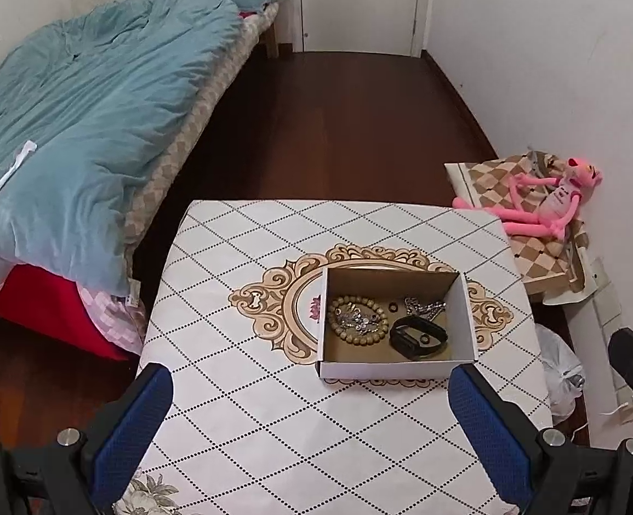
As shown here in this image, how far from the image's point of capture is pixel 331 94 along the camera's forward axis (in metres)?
1.69

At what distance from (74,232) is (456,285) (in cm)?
54.9

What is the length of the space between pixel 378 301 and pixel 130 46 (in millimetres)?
1341

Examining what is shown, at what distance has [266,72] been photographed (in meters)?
1.89

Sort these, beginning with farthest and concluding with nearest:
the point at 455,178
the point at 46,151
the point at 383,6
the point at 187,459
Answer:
the point at 383,6, the point at 455,178, the point at 46,151, the point at 187,459

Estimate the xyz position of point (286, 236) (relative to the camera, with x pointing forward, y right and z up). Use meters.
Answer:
(0.526, -0.046, 0.033)

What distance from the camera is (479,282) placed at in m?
0.47

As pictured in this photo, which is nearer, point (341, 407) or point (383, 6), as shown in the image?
point (341, 407)

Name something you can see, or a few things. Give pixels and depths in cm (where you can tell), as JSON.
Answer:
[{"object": "patterned table", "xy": [278, 443], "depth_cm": 34.6}, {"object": "pink plush toy", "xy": [546, 202], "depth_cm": 78.2}, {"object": "blue duvet", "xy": [59, 136], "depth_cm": 45.0}, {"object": "wooden bead bracelet", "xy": [337, 328]}, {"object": "open cardboard box", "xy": [463, 304], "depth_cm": 38.2}, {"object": "small dark ring", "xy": [393, 306]}]

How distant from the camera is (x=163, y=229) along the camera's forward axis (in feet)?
3.68

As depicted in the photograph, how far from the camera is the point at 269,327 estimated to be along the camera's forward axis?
1.430 ft

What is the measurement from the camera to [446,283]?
42.1cm

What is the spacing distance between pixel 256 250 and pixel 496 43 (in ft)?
4.57

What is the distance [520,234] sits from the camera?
2.667 ft

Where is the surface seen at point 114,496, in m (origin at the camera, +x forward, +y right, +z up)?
(0.058, -0.052, -0.061)

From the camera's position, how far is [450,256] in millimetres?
501

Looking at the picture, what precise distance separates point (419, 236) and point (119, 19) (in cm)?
186.0

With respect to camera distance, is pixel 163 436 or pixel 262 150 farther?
pixel 262 150
